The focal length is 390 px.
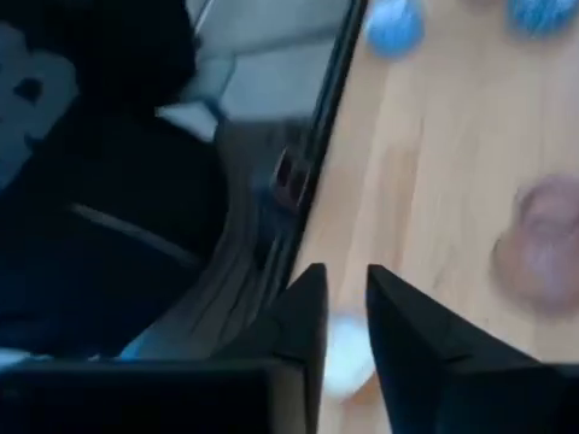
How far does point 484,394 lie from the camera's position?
0.046m

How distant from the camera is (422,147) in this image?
13.52 inches

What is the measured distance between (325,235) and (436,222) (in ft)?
0.317

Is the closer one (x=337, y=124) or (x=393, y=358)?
(x=393, y=358)

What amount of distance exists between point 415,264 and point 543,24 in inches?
9.56

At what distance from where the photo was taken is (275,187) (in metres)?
0.335

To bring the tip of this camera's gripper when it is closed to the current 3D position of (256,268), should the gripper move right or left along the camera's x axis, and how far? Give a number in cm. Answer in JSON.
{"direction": "left", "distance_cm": 4.8}

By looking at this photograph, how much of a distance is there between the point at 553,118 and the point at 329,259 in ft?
0.701

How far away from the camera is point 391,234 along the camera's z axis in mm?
319

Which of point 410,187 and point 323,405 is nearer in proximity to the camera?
point 323,405

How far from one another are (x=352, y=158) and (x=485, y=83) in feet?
0.449

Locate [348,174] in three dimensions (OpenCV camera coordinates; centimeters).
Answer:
(5.6, -4.1, 36.9)

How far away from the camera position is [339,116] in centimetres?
41.1

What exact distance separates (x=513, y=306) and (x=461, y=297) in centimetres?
3.3

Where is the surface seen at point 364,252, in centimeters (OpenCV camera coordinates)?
(6.3, 3.0, 32.4)

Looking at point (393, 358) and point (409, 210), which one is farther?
point (409, 210)

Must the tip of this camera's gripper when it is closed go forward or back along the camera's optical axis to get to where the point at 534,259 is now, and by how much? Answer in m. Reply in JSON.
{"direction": "forward", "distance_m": 0.115}

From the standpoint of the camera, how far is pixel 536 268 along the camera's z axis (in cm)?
22.6

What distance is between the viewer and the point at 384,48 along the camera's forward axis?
0.408 m

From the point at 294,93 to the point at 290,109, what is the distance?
25mm

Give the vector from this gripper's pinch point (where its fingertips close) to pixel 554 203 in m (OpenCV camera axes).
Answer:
(0.116, -0.025, 0.079)

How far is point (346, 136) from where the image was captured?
1.284 feet

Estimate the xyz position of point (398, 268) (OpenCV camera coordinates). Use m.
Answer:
(0.086, 0.040, 0.304)

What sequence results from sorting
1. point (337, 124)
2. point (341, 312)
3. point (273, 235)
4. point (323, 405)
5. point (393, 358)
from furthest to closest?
1. point (337, 124)
2. point (273, 235)
3. point (341, 312)
4. point (323, 405)
5. point (393, 358)

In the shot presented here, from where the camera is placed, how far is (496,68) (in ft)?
1.127

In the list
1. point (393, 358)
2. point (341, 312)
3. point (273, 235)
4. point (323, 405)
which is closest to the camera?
point (393, 358)

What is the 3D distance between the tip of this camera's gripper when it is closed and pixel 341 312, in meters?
0.211
